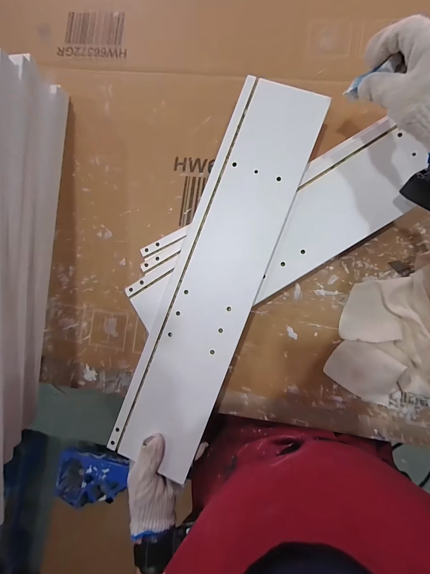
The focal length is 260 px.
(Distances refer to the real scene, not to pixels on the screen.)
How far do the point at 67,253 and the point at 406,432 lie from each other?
0.586m

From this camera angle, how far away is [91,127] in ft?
1.410

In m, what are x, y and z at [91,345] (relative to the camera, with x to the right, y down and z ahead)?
(-0.202, 0.096, 0.420)

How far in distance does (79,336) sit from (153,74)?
1.484 ft

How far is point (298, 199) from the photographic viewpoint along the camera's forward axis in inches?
13.81

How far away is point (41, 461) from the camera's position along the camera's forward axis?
1.220 meters

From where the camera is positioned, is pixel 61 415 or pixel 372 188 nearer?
pixel 372 188

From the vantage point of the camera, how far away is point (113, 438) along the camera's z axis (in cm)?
36.4

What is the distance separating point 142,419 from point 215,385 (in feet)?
0.372

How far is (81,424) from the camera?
118.4 centimetres

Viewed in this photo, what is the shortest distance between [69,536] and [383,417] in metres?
1.365

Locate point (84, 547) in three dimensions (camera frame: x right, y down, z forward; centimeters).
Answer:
(-53.4, 106.1, 104.5)

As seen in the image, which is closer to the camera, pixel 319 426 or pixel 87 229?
pixel 319 426

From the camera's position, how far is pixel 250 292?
0.349 meters

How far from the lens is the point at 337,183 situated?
0.349 m

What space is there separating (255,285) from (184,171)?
221mm

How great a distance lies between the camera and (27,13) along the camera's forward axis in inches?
17.41

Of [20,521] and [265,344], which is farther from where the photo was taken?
[20,521]

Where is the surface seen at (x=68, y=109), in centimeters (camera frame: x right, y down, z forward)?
(-24.4, -29.5, 42.6)

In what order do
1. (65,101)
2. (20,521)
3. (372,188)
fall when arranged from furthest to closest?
(20,521) → (65,101) → (372,188)

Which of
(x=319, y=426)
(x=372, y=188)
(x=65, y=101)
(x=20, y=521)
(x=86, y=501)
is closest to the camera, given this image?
(x=372, y=188)

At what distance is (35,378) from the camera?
409 millimetres

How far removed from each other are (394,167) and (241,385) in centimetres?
37.1
